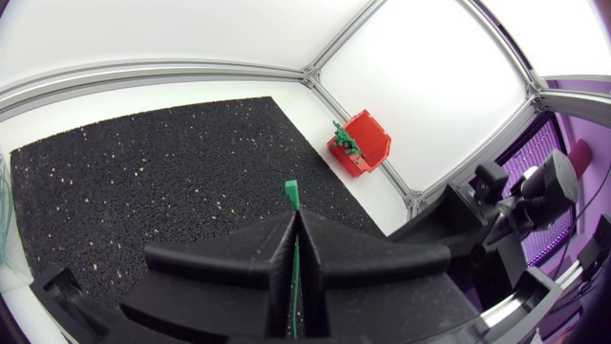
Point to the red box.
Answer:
[361, 143]

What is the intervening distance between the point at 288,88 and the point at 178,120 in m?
0.484

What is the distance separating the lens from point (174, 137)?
0.294 meters

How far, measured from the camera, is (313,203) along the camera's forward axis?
41.1 centimetres

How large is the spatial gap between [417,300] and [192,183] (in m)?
0.292

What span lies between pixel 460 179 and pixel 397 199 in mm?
282

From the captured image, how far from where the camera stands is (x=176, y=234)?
0.699 ft

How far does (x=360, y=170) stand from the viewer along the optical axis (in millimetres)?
592

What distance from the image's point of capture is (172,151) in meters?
0.277

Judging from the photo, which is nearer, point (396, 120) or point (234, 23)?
point (234, 23)

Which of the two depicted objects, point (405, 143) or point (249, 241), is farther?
point (405, 143)

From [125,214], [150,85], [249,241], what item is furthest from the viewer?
[150,85]

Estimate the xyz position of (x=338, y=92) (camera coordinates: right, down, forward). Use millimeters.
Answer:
(174, -265, 865)

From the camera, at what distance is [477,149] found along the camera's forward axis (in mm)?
626

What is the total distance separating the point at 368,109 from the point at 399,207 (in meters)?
0.402

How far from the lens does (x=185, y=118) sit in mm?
330

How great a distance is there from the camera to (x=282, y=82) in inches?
28.66

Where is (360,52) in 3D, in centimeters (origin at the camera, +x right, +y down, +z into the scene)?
(25.6, -41.6, 77.2)
